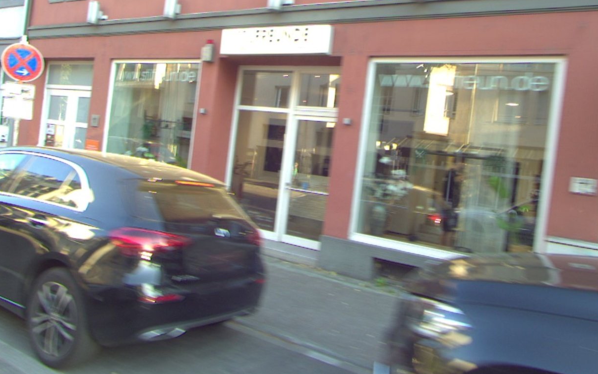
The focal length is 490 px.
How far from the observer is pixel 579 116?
5447 mm

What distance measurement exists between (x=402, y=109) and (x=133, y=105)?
19.9 ft

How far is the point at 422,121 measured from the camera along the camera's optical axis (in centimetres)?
1123

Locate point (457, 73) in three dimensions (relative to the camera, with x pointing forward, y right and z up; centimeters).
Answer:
(684, 225, 155)

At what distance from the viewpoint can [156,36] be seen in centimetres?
913

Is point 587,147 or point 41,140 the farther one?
point 41,140

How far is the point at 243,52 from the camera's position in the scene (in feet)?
25.6

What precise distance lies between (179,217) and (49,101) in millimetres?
9613

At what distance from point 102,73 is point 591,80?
8.70 metres

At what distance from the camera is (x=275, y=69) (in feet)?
27.4

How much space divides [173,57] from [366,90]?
12.9 feet

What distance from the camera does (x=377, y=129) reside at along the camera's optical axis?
287 inches

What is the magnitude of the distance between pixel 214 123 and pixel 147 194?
506cm

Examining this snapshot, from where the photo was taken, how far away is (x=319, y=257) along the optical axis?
7404 mm

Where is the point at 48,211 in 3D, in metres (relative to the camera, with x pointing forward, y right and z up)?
(3.43, -1.77, -0.16)

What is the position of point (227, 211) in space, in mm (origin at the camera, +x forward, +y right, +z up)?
(4078, -598, -200)

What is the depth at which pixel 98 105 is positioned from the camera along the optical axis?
9.99 meters

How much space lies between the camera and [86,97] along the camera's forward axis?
422 inches

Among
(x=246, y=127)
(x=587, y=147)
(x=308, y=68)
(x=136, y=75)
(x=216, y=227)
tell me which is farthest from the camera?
(x=246, y=127)

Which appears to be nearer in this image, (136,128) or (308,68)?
(308,68)

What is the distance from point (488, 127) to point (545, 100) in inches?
75.8

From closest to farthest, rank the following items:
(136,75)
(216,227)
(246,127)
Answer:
(216,227) → (136,75) → (246,127)

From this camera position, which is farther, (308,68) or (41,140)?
(41,140)
